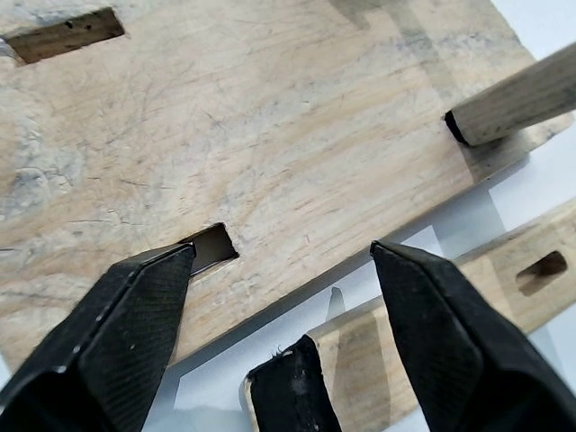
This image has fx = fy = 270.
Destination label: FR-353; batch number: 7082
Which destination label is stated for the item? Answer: FR-353
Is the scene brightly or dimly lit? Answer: Brightly lit
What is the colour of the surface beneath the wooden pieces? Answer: White
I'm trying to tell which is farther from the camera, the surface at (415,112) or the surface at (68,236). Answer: The surface at (415,112)
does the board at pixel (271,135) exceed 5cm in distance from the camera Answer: Yep
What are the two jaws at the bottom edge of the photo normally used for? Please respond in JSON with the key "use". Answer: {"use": "gripping and holding objects"}
